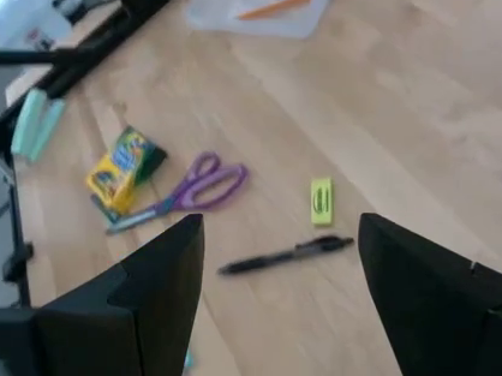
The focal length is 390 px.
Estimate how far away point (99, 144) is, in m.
0.59
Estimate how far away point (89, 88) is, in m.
0.68
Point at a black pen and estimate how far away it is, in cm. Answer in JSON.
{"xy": [330, 243], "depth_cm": 35.5}
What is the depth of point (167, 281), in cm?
7.2
